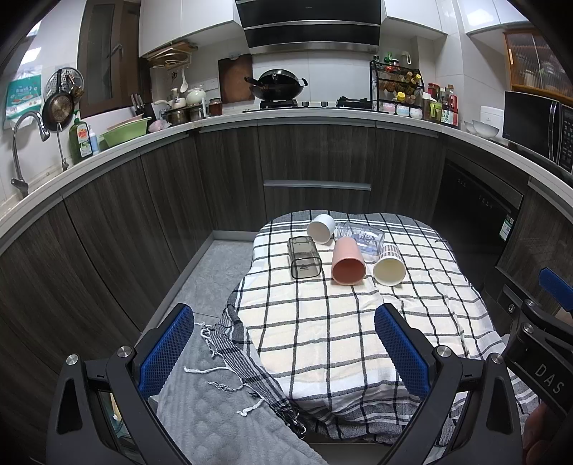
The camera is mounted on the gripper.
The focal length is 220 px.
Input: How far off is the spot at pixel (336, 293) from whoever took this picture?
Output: Approx. 0.452 m.
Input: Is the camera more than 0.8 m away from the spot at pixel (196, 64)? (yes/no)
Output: Yes.
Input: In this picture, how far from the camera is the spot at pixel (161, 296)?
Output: Approx. 0.946 m.
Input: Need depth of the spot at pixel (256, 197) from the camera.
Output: Approx. 1.272 m.
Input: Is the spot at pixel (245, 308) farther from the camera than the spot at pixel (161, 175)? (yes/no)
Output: No.
